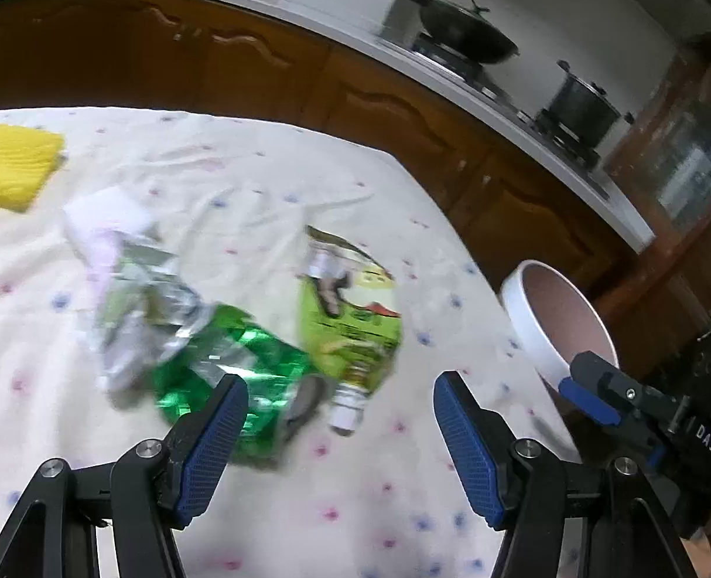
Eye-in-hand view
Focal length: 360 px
Which of these two is further from the camera: the spot at pixel column 577, row 260, the spot at pixel column 347, row 463? Use a full sentence.
Between the spot at pixel column 577, row 260 and the spot at pixel column 347, row 463, the one lying at greater depth is the spot at pixel column 577, row 260.
Which of these two is further from the camera: the spot at pixel column 169, row 15, the spot at pixel column 451, row 306? Use a full sentence.
Between the spot at pixel column 169, row 15 and the spot at pixel column 451, row 306, the one lying at greater depth is the spot at pixel column 169, row 15.
Which of these two is further from the camera: the spot at pixel column 216, row 250, the spot at pixel column 484, row 360? Use a full sentence.
Between the spot at pixel column 216, row 250 and the spot at pixel column 484, row 360, the one lying at greater depth is the spot at pixel column 484, row 360.
How far from the spot at pixel column 577, row 260 is the spot at pixel column 484, row 360, in m? Use a full sentence.
distance from the spot at pixel column 484, row 360 to the spot at pixel column 577, row 260 is roughly 0.690 m
How far is the spot at pixel column 38, row 196 from where the picture was taken, in m? Use a full sentence.
The spot at pixel column 38, row 196 lies at roughly 0.198 m from the camera.
I'd like to know the distance between the spot at pixel column 38, row 196 and the spot at pixel column 169, row 15. In m, please. Use a full sentence.
The segment joining the spot at pixel column 38, row 196 and the spot at pixel column 169, row 15 has a length of 0.979 m.
